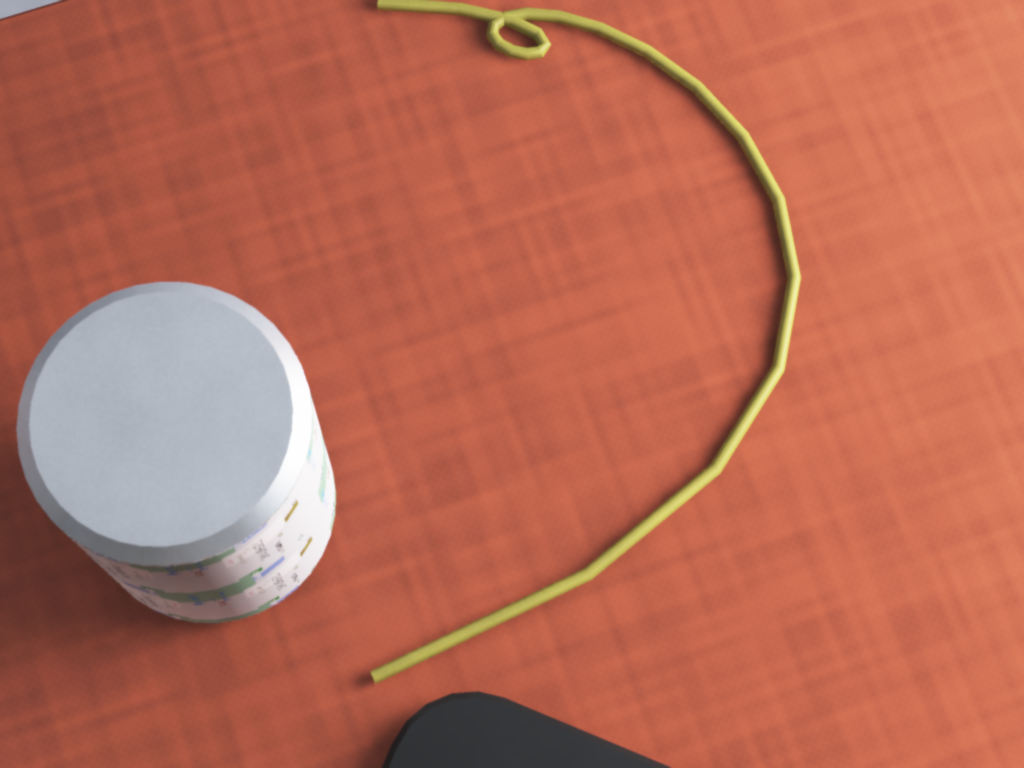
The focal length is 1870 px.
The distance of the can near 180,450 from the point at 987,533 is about 0.258 m.
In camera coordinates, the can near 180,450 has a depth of 0.467 m.
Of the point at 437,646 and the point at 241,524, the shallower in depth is the point at 241,524.
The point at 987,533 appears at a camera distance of 0.580 m.
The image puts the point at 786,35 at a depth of 0.623 m.
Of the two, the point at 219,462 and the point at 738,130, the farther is the point at 738,130.
